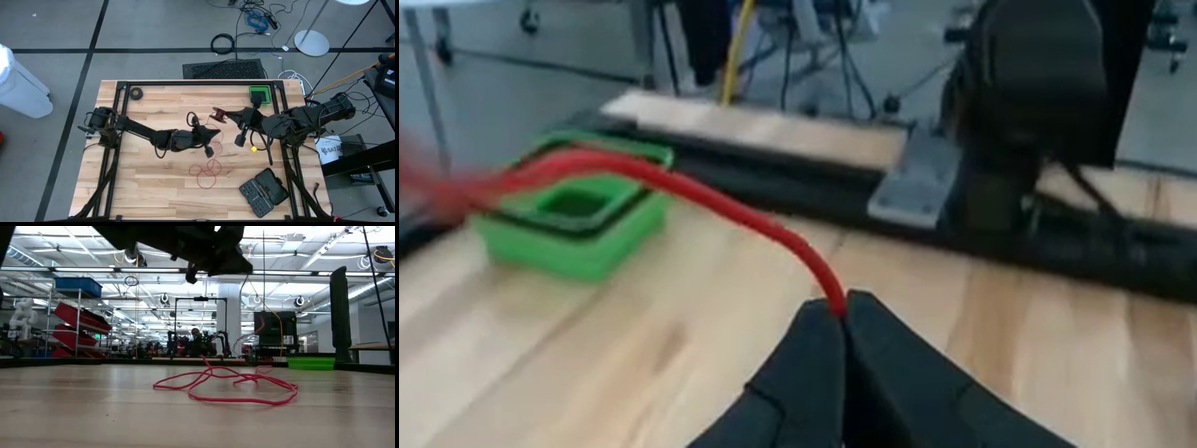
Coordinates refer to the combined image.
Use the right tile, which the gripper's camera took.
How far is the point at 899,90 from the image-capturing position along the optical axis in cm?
264.7

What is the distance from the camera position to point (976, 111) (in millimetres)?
423

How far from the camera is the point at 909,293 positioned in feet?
1.463

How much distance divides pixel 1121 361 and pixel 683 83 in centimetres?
239.9

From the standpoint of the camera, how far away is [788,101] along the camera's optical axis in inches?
97.65

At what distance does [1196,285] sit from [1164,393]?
9.3 cm

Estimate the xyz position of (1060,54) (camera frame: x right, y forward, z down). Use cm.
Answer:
(15.2, 40.1, -9.9)

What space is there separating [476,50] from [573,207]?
118.69 inches

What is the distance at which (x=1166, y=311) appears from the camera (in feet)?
1.435

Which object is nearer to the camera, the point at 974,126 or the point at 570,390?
the point at 570,390

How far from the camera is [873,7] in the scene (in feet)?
7.222

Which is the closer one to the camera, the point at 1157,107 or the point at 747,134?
the point at 747,134

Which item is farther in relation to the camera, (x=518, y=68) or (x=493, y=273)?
(x=518, y=68)

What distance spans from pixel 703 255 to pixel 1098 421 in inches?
10.32

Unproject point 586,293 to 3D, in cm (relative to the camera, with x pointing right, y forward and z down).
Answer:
(-13.5, 43.7, 4.5)

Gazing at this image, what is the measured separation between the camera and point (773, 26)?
2.218 metres

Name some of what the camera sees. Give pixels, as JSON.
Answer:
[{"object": "red cord", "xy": [818, 277]}]

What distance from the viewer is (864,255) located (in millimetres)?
480
